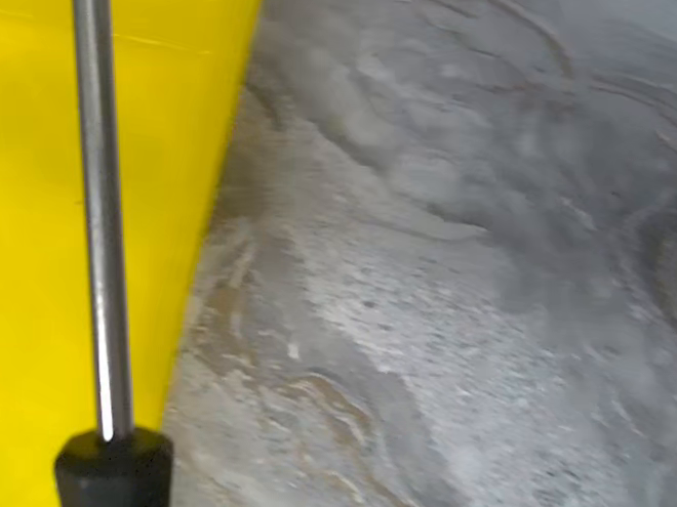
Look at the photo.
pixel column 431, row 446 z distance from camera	0.257 meters
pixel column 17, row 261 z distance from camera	0.239 meters
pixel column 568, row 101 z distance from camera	0.280 meters
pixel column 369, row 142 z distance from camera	0.265 meters
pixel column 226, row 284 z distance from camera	0.251 meters
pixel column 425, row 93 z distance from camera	0.271 meters
